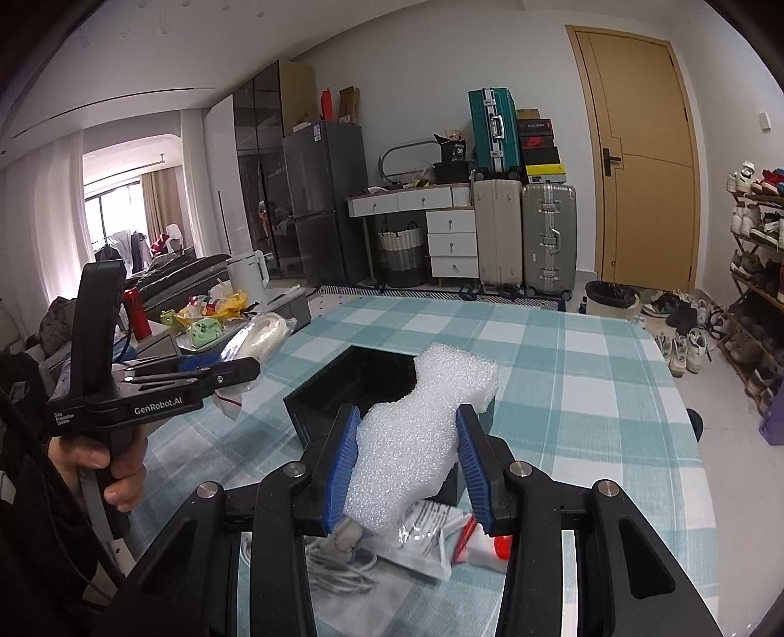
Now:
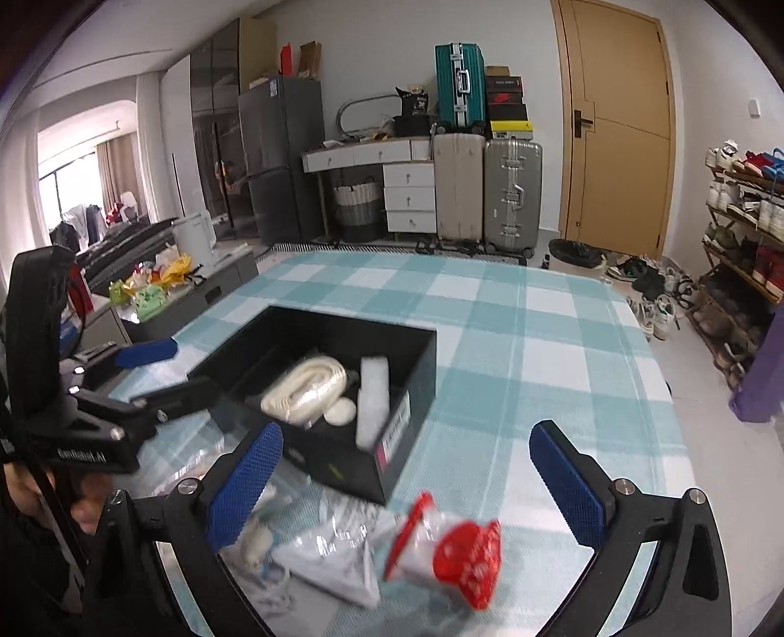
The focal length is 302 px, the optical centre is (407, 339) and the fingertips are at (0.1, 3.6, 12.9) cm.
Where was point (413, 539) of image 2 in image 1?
[478, 530]
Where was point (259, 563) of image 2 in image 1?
[350, 550]
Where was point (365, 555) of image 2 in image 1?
[440, 541]
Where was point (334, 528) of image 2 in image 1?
[412, 522]
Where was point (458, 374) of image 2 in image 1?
[509, 406]
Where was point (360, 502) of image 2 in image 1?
[434, 504]
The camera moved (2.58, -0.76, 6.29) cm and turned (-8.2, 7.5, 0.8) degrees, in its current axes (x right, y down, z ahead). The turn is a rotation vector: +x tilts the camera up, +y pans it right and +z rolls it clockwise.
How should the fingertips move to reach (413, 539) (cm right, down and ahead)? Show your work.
Match in image 1: (478, 530)
Lens distortion: large, but it has little effect on this depth
Without the rotation = (478, 530) rotated by (8.2, -7.5, -0.8) degrees = (436, 470)
Parallax in y = 470 - 539 = -69 px
Pixels from centre = 470 - 339 = 131 px
Depth = (focal length * move down - pixels from centre * move ahead) / parallax = (302 * (-0.76) - 131 * 6.29) / (-69) = (-229.52 - 823.99) / (-69) = -1053.51 / (-69) = 15.3 cm
Right of the camera: about 0.4 cm
Down from the camera: about 12.1 cm
From the fingertips = (right, down, depth) - fingertips = (0.4, 12.1, 15.3) - (0.1, 3.6, 12.9) = (0.3, 8.5, 2.4) cm
Between the fingers? no
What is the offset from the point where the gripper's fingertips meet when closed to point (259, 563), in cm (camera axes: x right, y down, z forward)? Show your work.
Match in image 1: (350, 550)
Lens distortion: too large to triangulate
Depth by eye: about 13.0 cm
Right of the camera: about -9.0 cm
Down from the camera: about 13.7 cm
From the fingertips = (right, down, depth) - fingertips = (-9.0, 13.7, 13.0) - (0.1, 3.6, 12.9) = (-9.1, 10.1, 0.1) cm
Between the fingers? no
